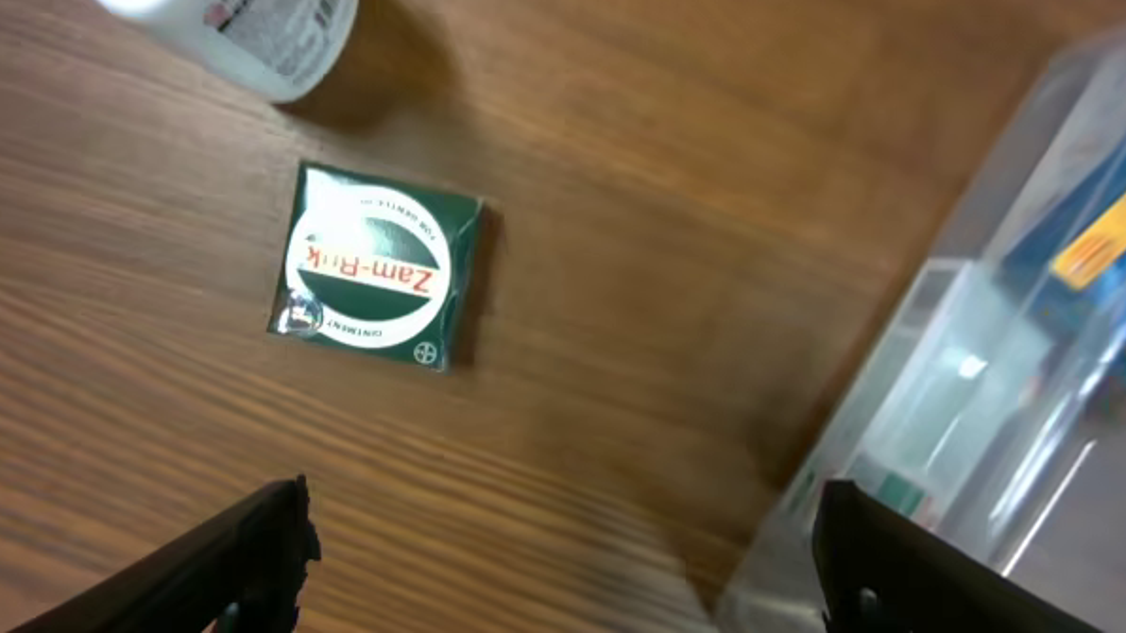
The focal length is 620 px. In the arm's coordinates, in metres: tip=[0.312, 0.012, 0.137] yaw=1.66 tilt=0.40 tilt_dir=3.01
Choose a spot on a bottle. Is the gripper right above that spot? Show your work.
Bottle: at (248, 10)
Where the gripper would land: (530, 353)
Gap right in the image ≈ -0.076 m
Gap up in the image ≈ 0.102 m
Image right, in the arm's axes = (cos(yaw), sin(yaw)) = (cos(1.66), sin(1.66)) = (-0.089, 0.996)
Image up, in the arm's axes = (-sin(yaw), cos(yaw)) = (-0.996, -0.089)
Move = gap right × image right + gap up × image up = -0.076 × (-0.089, 0.996) + 0.102 × (-0.996, -0.089) = (-0.095, -0.085) m
Goal = tip + move = (0.312, 0.012) + (-0.095, -0.085) = (0.217, -0.073) m
Length of the move = √((-0.095)² + (-0.085)²) = 0.127 m
Lined up (within 0.02 m)? 0.127 ≥ 0.02, so no
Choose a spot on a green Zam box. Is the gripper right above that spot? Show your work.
Green Zam box: at (382, 235)
Where the gripper would land: (530, 353)
Gap right in the image ≈ -0.051 m
Gap up in the image ≈ 0.045 m
Image right, in the arm's axes = (cos(yaw), sin(yaw)) = (cos(1.66), sin(1.66)) = (-0.089, 0.996)
Image up, in the arm's axes = (-sin(yaw), cos(yaw)) = (-0.996, -0.089)
Move = gap right × image right + gap up × image up = -0.051 × (-0.089, 0.996) + 0.045 × (-0.996, -0.089) = (-0.040, -0.055) m
Goal = tip + move = (0.312, 0.012) + (-0.040, -0.055) = (0.272, -0.043) m
Length of the move = √((-0.040)² + (-0.055)²) = 0.068 m
Lined up (within 0.02 m)? 0.068 ≥ 0.02, so no
